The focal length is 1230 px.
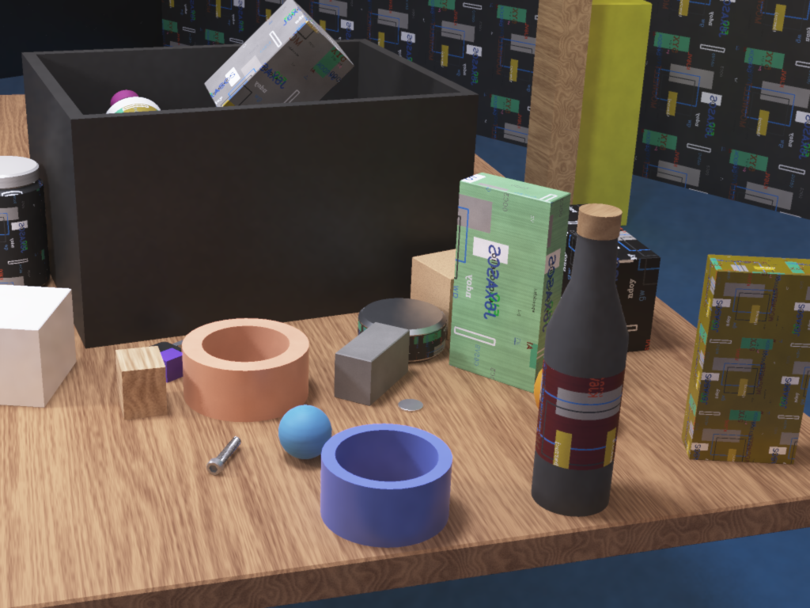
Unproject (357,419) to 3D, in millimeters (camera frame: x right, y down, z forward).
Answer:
(-41, 99, 1047)

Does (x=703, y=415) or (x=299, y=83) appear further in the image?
(x=299, y=83)

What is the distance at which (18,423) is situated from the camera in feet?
3.33

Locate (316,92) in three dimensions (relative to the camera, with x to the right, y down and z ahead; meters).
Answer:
(-0.089, -0.213, 1.235)

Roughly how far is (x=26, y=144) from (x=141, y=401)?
0.89m

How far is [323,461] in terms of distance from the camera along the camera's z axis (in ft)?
2.90

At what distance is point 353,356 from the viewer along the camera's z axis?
1.06 m

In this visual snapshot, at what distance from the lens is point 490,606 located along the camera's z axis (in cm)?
181.1

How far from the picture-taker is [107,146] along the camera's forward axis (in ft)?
3.59

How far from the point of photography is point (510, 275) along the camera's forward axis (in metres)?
1.08

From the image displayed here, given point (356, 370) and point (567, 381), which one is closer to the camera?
point (567, 381)

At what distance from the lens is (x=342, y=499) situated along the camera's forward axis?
2.851 feet

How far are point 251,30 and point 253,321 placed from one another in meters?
4.05

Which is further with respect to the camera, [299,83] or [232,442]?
[299,83]

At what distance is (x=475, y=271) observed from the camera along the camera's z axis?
3.625 feet

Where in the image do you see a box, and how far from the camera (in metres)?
(749,361), 0.972 metres

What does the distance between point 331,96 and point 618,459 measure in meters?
0.66

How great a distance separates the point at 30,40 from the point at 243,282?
4.05 metres
